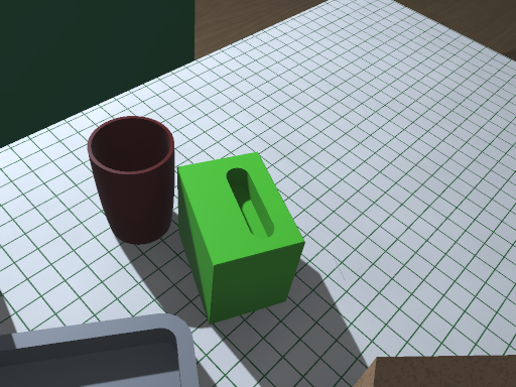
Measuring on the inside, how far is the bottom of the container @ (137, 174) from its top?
6 cm
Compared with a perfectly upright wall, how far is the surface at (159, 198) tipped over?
2°
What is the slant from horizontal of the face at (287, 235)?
0°
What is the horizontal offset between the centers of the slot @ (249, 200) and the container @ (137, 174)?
7 cm
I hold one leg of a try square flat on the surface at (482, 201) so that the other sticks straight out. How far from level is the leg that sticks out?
90°
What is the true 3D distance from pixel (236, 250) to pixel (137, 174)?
7 cm
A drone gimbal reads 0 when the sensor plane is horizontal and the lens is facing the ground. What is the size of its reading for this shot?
41°
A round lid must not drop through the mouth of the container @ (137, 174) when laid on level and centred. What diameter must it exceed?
4 cm
